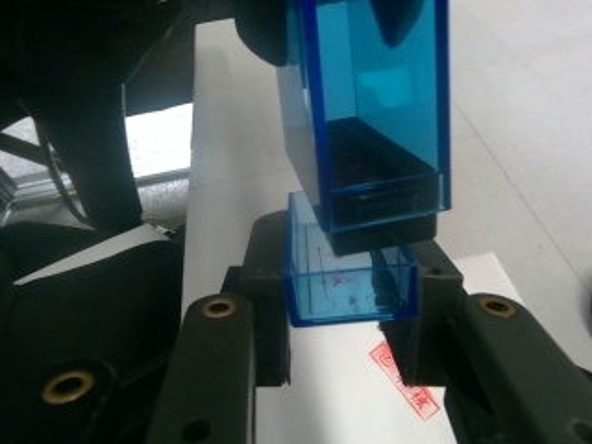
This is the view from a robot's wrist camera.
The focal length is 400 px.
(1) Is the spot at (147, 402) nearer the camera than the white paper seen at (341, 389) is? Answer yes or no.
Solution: Yes
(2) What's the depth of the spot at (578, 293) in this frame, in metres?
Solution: 0.190
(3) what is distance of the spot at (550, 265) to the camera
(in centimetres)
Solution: 20.1
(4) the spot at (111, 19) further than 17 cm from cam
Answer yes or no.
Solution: Yes
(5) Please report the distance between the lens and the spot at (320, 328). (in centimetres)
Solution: 19.5
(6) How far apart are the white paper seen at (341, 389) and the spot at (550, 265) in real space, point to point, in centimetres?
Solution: 12.2
